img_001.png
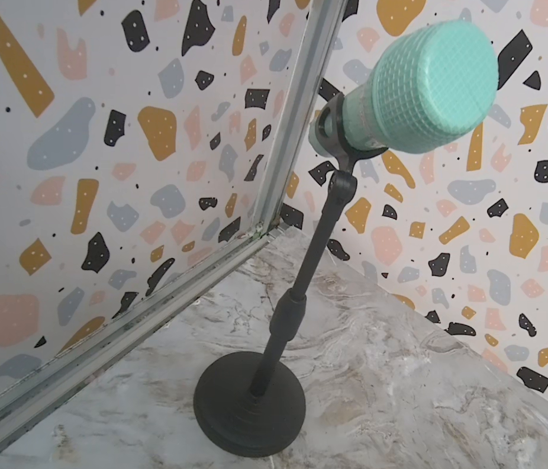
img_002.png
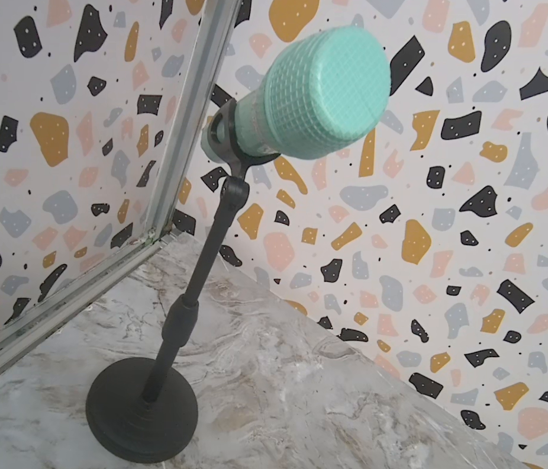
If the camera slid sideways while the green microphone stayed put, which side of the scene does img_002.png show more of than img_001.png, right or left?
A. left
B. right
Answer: B. right
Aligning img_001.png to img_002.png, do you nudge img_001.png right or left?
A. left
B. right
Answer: A. left
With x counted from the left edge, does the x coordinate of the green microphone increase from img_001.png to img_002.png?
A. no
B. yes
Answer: A. no
